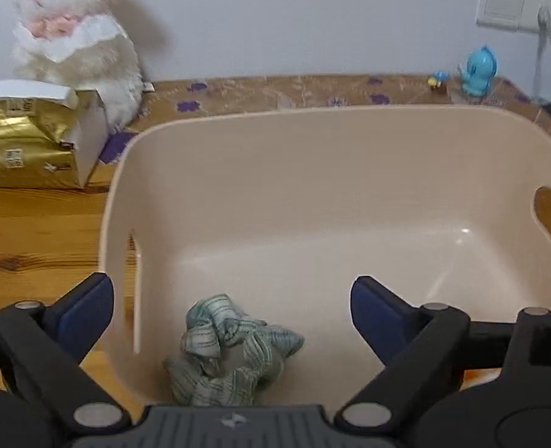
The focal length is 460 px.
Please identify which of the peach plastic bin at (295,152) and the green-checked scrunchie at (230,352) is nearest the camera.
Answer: green-checked scrunchie
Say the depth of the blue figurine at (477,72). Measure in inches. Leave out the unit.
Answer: 23.0
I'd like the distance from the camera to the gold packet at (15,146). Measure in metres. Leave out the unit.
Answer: 0.379
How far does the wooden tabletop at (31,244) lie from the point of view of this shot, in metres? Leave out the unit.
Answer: 0.351
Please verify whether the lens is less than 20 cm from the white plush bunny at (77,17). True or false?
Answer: False.
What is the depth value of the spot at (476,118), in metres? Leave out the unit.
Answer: 0.327
